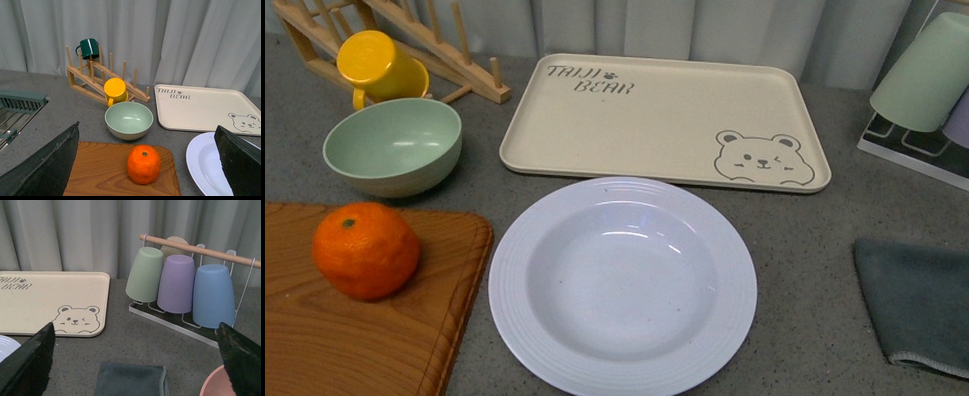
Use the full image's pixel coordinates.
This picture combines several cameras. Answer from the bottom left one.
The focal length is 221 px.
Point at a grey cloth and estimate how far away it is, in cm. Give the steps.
Position in the image: (130, 386)
Endpoints: (95, 385), (168, 385)
Size in the image = 168 - 95 = 73 px
Physical size: about 12.0 cm
Distance = focal length * physical size / size in the image = 221 * 12.0 / 73 = 36.3 cm
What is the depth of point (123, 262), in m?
0.696
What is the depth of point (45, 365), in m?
0.088
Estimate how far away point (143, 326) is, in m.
0.500
